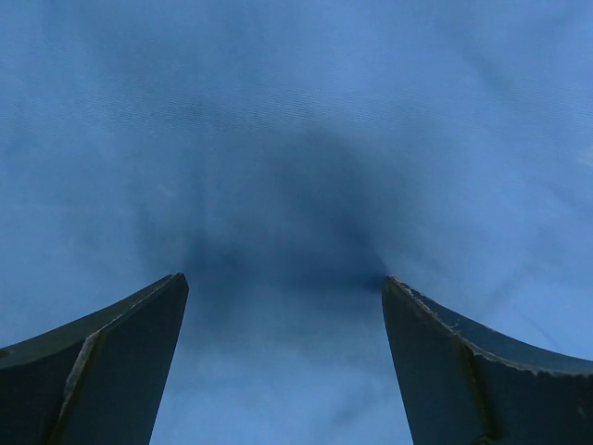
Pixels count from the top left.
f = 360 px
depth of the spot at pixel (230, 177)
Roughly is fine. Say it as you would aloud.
Six inches.
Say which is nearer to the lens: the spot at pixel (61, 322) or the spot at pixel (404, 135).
The spot at pixel (404, 135).
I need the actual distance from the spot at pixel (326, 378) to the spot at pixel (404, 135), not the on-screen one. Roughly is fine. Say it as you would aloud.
Five inches.
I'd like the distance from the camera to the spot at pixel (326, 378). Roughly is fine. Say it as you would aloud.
Seven inches.
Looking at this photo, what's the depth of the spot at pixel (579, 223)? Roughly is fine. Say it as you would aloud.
Six inches.
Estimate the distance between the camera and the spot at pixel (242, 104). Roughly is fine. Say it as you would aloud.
Five inches.
